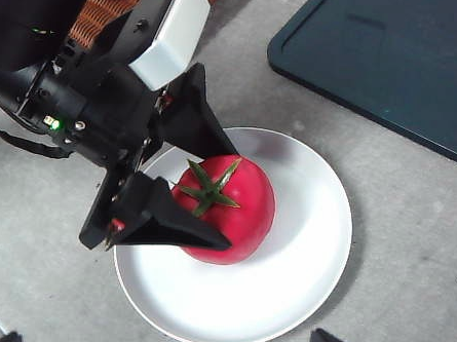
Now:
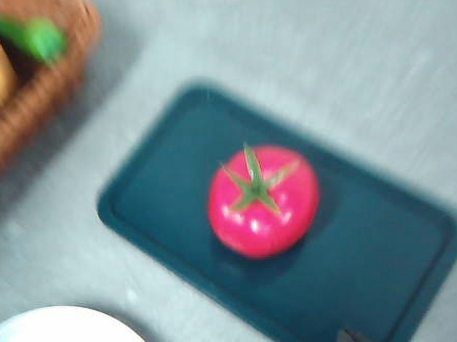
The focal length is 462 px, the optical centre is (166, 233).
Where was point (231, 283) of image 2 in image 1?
[406, 109]
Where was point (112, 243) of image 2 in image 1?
[281, 86]
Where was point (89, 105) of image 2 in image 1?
out of view
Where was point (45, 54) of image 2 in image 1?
out of view
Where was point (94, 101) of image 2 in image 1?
out of view
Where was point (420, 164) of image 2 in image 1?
out of view
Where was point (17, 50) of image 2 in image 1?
out of view
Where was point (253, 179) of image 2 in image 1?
out of view
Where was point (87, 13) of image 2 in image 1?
out of view
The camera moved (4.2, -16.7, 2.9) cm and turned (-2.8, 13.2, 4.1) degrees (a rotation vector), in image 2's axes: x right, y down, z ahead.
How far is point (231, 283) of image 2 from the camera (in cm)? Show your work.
Same point in image 1: (406, 109)
Lens distortion: small
With the camera's turn undone = (406, 109) rotated by (2.8, -13.2, -4.1) degrees = (277, 84)
Parallax in y = 84 − 283 = -199 px
Pixels from centre = 84 − 233 = -149 px
Depth = (focal length × move down − pixels from centre × move ahead) ÷ parallax = (462 × (-16.7) − (-149) × 2.9) ÷ (-199) = (-7715.4 − (-432.1)) ÷ (-199) = -7283.3 ÷ (-199) = 36.6 cm
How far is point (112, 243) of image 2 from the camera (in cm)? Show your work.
Same point in image 1: (281, 86)
Lens distortion: small
With the camera's turn undone = (281, 86) rotated by (2.8, -13.2, -4.1) degrees = (162, 61)
Parallax in y = 61 − 243 = -182 px
Pixels from centre = 61 − 233 = -172 px
Depth = (focal length × move down − pixels from centre × move ahead) ÷ parallax = (462 × (-16.7) − (-172) × 2.9) ÷ (-182) = (-7715.4 − (-498.8)) ÷ (-182) = -7216.6 ÷ (-182) = 39.7 cm
